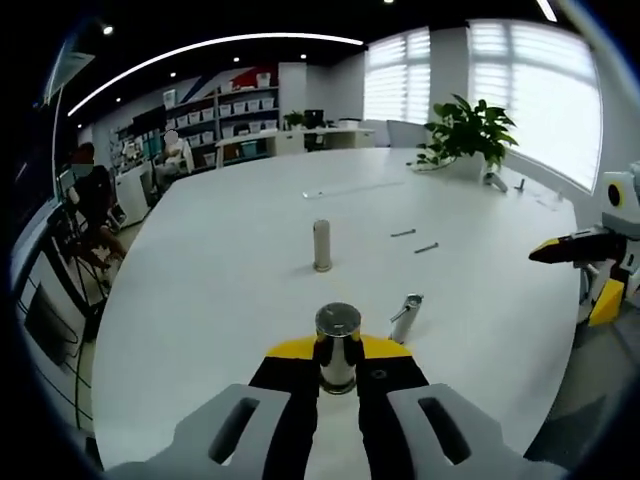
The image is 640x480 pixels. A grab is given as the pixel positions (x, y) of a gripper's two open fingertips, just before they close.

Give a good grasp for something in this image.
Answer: [[299, 248], [344, 244]]

